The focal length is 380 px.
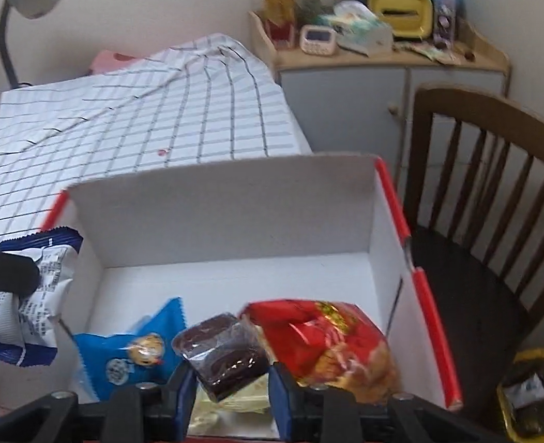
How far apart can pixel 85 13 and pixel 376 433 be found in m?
1.163

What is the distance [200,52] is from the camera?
2.736ft

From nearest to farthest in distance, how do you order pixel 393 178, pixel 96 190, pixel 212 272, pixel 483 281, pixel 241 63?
pixel 96 190
pixel 212 272
pixel 483 281
pixel 241 63
pixel 393 178

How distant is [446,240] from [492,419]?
424mm

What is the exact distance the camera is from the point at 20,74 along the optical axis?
36.83 inches

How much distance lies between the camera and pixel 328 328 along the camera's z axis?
218mm

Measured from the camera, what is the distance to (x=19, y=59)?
35.67 inches

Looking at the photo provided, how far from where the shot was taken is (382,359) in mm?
219

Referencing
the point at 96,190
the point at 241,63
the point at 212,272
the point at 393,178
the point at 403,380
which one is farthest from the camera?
the point at 393,178

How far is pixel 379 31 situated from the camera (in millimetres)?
773

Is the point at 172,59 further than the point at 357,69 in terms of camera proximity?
Yes

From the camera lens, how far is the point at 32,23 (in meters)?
0.850

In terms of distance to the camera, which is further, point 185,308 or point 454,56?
point 454,56

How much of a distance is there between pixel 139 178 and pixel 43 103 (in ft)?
2.368

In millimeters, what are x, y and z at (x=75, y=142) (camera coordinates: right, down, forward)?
(-364, -161, 652)

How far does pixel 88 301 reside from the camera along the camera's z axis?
13.30 inches

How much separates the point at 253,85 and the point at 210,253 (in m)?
0.467

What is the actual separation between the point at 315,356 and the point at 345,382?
23 millimetres

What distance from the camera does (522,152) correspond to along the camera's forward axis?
2.105 ft

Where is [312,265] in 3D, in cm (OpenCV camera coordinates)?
(3.9, 4.1, 36.6)

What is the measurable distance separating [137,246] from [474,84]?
0.871 meters

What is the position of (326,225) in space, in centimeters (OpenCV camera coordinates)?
(5.0, 0.3, 35.4)

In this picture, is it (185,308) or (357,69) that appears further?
(357,69)
